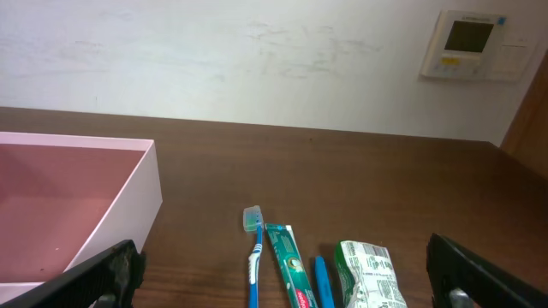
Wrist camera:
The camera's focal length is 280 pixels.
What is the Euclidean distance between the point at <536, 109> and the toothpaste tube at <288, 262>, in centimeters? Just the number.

66.8

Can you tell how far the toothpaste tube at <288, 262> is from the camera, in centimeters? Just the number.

28.0

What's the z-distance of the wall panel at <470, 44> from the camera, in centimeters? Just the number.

55.6

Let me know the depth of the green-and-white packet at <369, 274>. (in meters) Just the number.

0.260

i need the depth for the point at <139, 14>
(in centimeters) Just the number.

52.1

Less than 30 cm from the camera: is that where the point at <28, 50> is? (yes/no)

no

